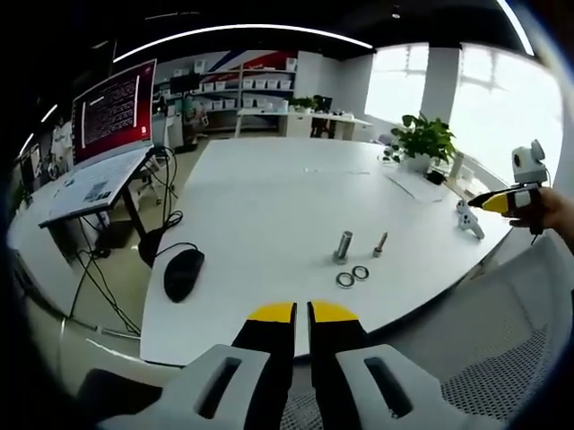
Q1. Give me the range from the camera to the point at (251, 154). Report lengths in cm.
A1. It's about 84 cm away.

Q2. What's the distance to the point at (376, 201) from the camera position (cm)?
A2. Maybe 58 cm.

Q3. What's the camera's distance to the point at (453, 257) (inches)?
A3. Depth: 15 in.

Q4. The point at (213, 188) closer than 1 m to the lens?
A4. Yes.

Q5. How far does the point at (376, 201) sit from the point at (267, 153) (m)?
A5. Roughly 0.56 m.

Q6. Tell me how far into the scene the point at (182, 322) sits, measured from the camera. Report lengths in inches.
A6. Roughly 9 in from the viewpoint.

